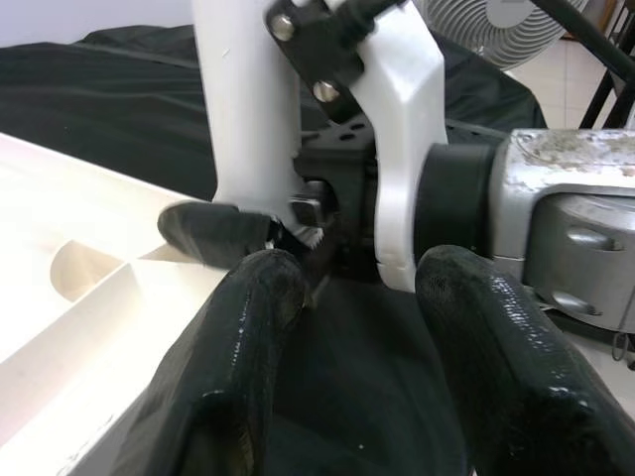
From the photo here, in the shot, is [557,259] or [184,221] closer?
[557,259]

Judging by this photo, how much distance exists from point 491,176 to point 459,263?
0.04 meters

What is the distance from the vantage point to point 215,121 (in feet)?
0.47

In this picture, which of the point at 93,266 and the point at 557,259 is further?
the point at 93,266

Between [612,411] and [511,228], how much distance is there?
0.204 ft

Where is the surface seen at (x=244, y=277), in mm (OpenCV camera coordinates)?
(-15, 8, 79)

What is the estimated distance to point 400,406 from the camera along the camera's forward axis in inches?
7.37

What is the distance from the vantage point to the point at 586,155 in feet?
0.34

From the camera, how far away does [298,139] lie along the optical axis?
147mm

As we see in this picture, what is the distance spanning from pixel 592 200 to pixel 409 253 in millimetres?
49

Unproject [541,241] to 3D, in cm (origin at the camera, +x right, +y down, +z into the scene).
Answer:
(6.0, 0.1, 11.0)

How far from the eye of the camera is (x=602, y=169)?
10.0cm

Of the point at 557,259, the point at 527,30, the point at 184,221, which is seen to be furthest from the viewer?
the point at 527,30

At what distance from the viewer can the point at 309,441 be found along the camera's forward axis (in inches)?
6.86

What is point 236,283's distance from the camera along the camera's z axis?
7.7 cm

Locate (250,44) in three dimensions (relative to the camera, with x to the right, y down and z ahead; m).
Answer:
(-0.022, -0.060, 0.125)

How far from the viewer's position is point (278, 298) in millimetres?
81

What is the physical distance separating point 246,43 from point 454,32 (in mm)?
599

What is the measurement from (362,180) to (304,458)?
12.0 centimetres

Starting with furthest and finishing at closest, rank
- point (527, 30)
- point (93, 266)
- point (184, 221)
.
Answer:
point (527, 30), point (93, 266), point (184, 221)

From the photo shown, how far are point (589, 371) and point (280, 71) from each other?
0.12 m

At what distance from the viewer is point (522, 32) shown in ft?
1.96

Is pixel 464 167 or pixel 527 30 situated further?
pixel 527 30
